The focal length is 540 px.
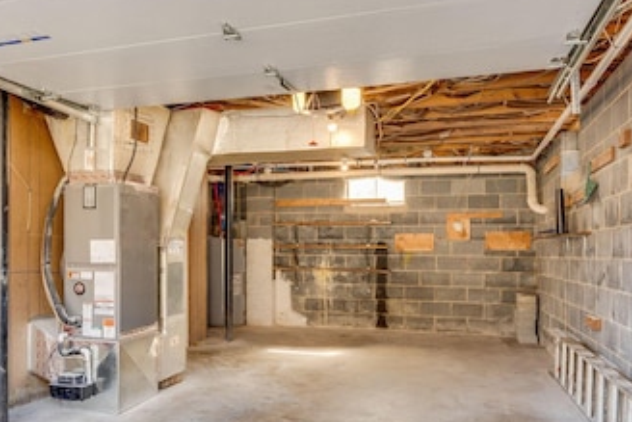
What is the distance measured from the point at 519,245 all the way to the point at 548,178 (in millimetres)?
1223

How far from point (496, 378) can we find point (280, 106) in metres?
3.09

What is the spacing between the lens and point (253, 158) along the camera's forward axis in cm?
520

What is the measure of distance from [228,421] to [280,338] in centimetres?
342

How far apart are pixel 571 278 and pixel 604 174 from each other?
4.40ft

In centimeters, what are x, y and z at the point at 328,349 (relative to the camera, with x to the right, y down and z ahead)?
(12, 161, 621)

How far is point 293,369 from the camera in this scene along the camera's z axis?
5.17m

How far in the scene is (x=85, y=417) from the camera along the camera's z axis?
351 cm

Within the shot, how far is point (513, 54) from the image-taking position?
2.76 meters

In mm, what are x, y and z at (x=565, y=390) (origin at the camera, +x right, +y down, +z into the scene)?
(2016, 1489, 4622)

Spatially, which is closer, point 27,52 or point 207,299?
point 27,52

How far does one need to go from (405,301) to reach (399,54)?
5.61 metres

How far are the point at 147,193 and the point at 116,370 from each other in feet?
4.52

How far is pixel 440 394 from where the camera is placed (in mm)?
4389

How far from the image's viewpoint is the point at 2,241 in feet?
10.5

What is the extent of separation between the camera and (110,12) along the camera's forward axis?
211 cm

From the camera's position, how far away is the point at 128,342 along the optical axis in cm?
375

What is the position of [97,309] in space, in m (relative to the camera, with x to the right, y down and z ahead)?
(-1.56, 0.70, 3.66)

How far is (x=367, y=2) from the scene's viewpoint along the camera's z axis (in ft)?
6.95

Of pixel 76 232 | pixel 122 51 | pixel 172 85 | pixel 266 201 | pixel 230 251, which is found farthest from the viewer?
pixel 266 201

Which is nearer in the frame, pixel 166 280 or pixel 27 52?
pixel 27 52

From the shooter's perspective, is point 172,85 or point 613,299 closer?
point 172,85

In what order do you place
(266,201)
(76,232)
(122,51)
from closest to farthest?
(122,51), (76,232), (266,201)
